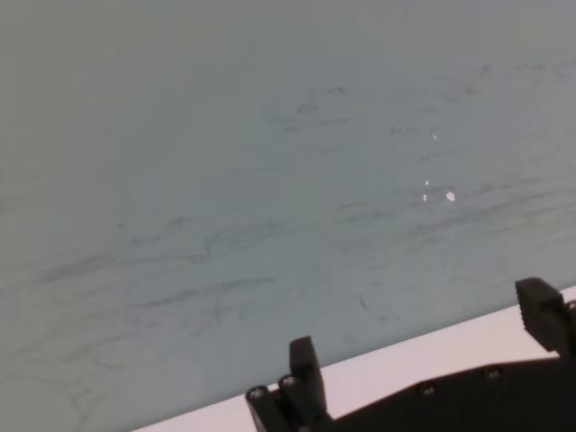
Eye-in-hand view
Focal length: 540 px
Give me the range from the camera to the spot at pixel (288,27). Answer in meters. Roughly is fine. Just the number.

0.45

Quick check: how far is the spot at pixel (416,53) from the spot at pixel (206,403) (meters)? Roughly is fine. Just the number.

0.36

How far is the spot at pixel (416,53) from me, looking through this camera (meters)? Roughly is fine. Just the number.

0.48

